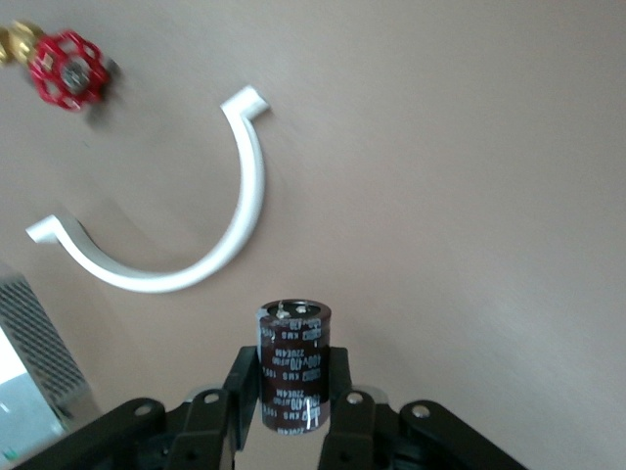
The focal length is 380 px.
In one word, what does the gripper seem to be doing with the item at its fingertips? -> Grasping
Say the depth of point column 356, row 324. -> 0.285 metres
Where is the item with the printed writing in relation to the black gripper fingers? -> It is between the tips of the two black gripper fingers.
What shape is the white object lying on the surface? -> It is a curved arc, roughly a half circle, with a short bent tab at each end.
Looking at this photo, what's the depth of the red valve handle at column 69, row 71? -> 0.250 metres
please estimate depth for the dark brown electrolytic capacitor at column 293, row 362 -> 0.144 metres
